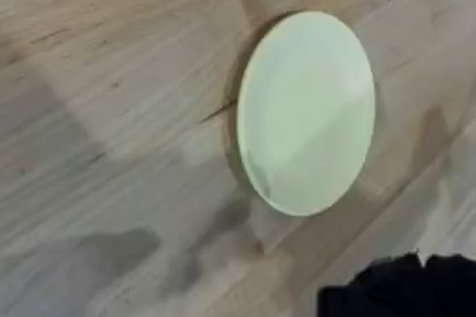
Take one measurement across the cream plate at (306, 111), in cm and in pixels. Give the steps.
True size ≈ 11.5 cm
Edges: (306, 11), (306, 216)
Size in pixels = 216 - 11 = 205 px
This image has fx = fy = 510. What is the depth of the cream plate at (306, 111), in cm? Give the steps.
Depth = focal length · true size / size in pixels = 510 · 11.5 / 205 = 28.6 cm
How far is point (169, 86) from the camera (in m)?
0.23
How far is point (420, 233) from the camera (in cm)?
43.6
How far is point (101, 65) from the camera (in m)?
0.21
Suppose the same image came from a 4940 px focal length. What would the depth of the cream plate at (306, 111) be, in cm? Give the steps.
Depth = focal length · true size / size in pixels = 4940 · 11.5 / 205 = 277.1 cm
